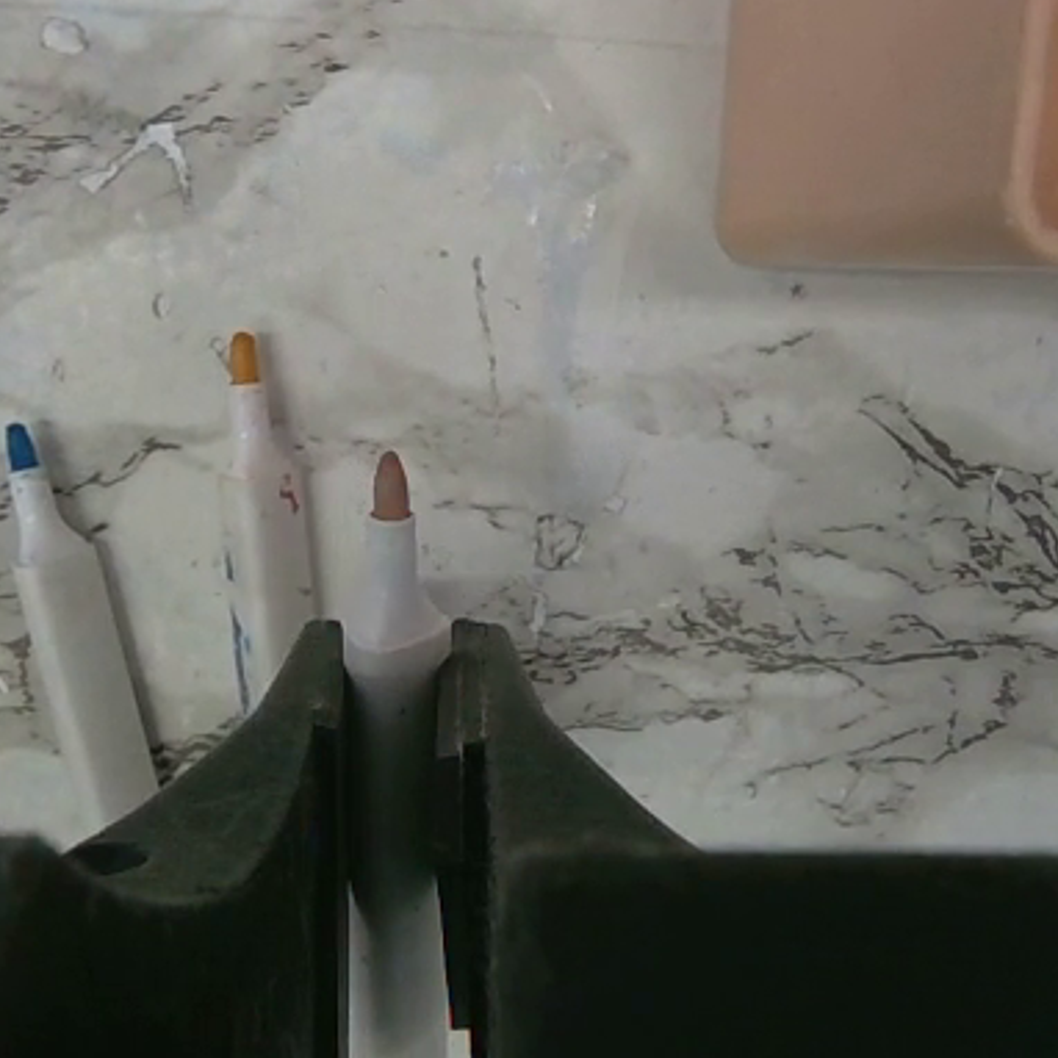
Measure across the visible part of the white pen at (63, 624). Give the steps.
Physical span ≈ 1.2 cm
Edges: (32, 632), (112, 612)
Apparent span = sqrt((112 - 32)^2 + (632 - 612)^2) = 82 px
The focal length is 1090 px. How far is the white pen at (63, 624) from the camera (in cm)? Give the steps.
Depth = focal length * physical span / apparent span = 1090 * 1.2 / 82 = 16.0 cm
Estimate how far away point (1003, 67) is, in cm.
7.3
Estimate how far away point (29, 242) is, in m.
0.159
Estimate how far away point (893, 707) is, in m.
0.173
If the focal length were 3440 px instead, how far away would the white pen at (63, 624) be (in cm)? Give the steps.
Depth = focal length * physical span / apparent span = 3440 * 1.2 / 82 = 50.3 cm
